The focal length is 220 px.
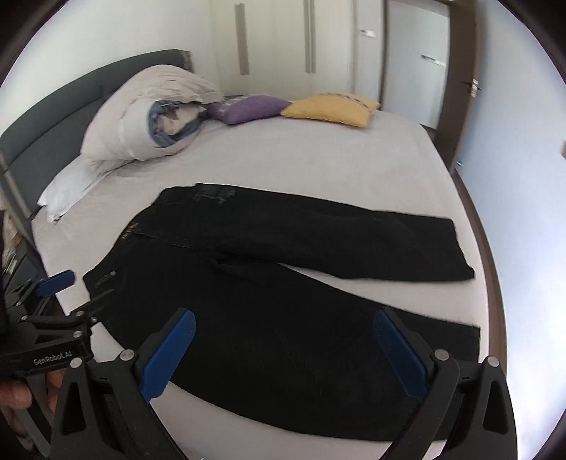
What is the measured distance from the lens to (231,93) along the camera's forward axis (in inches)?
73.12

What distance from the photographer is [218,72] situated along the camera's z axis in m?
1.669

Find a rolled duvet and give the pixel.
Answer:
(148, 117)

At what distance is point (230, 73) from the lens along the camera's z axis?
65.99 inches

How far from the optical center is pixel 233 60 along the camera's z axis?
155.8 centimetres

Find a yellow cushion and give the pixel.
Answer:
(328, 107)

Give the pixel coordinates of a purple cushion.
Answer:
[251,107]
